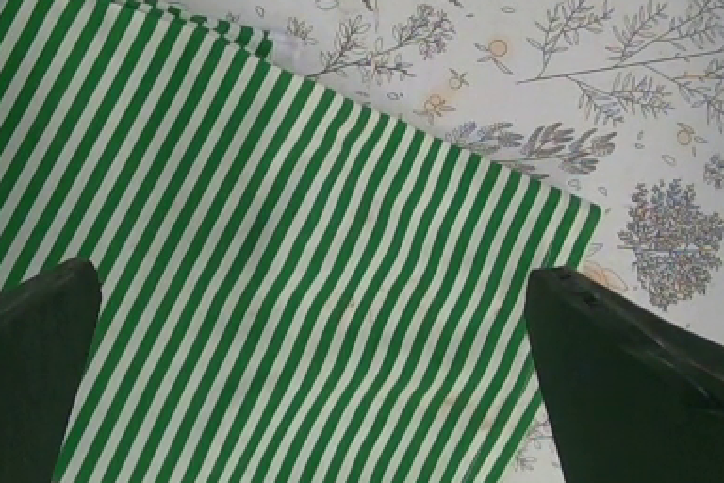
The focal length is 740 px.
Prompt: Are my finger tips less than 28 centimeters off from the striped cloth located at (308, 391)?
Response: yep

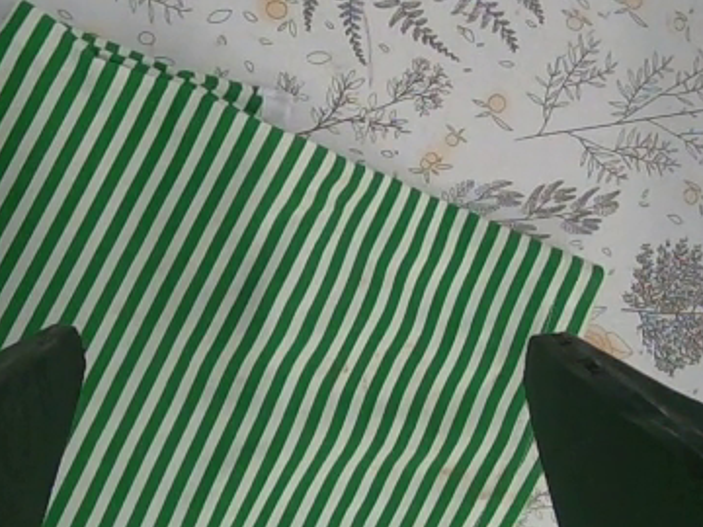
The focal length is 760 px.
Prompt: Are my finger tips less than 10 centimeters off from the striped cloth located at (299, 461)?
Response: nope

